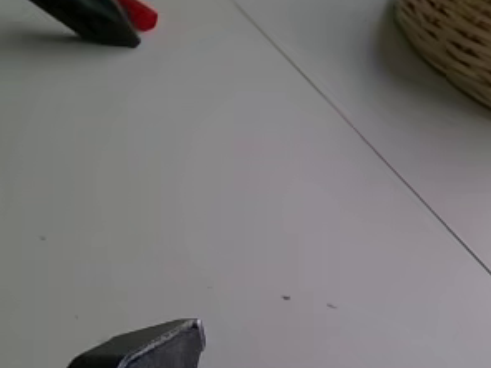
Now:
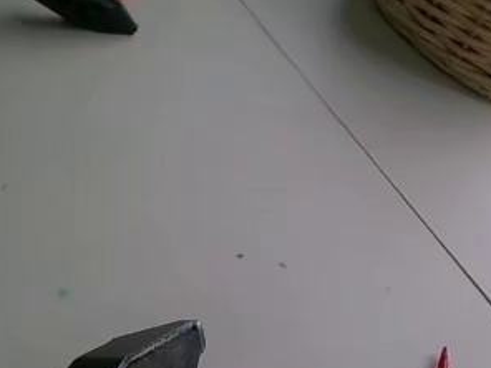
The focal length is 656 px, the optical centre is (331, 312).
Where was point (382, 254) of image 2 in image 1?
[432, 289]
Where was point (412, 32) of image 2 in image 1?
[447, 66]
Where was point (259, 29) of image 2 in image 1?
[293, 70]
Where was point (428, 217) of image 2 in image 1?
[477, 250]
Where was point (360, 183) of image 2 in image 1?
[405, 217]
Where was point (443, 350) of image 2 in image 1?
out of view
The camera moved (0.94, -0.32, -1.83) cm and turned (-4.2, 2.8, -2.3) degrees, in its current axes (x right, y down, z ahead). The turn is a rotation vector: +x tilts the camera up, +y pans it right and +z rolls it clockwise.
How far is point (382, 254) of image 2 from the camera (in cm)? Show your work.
In image 1: (432, 289)
Lens distortion: small
Corrected for the turn = (432, 289) rotated by (4.2, -2.8, 2.3) degrees = (402, 244)
Parallax in x = 402 - 382 = 20 px
Pixels from centre = 402 - 331 = 71 px
Depth = (focal length * move right - pixels from centre * move ahead) / parallax = (656 * 0.94 - 71 * (-1.83)) / 20 = (616.64 - (-129.93)) / 20 = 746.57 / 20 = 37.3 cm
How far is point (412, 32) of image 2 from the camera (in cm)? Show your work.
In image 1: (447, 66)
Lens distortion: small
Corrected for the turn = (447, 66) rotated by (4.2, -2.8, 2.3) degrees = (428, 16)
Parallax in x = 428 - 412 = 16 px
Pixels from centre = 428 - 331 = 97 px
Depth = (focal length * move right - pixels from centre * move ahead) / parallax = (656 * 0.94 - 97 * (-1.83)) / 16 = (616.64 - (-177.51)) / 16 = 794.15 / 16 = 49.6 cm
